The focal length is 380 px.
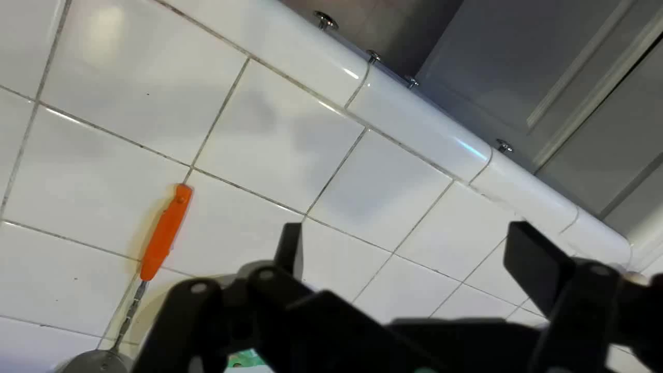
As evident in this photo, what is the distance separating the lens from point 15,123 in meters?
0.270

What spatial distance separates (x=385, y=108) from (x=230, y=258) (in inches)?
7.85

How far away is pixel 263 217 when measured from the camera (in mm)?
345

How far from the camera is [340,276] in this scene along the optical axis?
0.400 m

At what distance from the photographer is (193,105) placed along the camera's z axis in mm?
285

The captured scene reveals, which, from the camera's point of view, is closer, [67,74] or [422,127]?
[67,74]

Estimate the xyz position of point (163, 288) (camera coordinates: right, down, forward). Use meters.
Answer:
(-0.163, 0.097, 0.366)

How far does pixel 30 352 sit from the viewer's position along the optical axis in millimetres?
378

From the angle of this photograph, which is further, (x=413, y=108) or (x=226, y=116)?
(x=413, y=108)

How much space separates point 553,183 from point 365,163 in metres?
0.434

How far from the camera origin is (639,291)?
0.113 metres

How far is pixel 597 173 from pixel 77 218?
2.155 ft

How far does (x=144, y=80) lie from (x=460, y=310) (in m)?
0.413

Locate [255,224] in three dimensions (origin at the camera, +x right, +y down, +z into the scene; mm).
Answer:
(-72, 33, 347)

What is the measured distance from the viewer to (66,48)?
252mm

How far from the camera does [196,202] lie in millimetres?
326

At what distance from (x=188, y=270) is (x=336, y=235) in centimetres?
14.4

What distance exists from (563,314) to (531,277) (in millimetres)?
54

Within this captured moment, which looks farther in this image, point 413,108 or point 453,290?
point 453,290

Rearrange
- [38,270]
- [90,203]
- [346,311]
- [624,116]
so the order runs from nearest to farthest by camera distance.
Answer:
[346,311] < [90,203] < [38,270] < [624,116]

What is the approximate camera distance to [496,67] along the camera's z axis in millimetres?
877

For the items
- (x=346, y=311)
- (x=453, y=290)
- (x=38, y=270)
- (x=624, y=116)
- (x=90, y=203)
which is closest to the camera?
(x=346, y=311)

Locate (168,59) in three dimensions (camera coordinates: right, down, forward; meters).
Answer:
(-0.116, -0.090, 0.266)
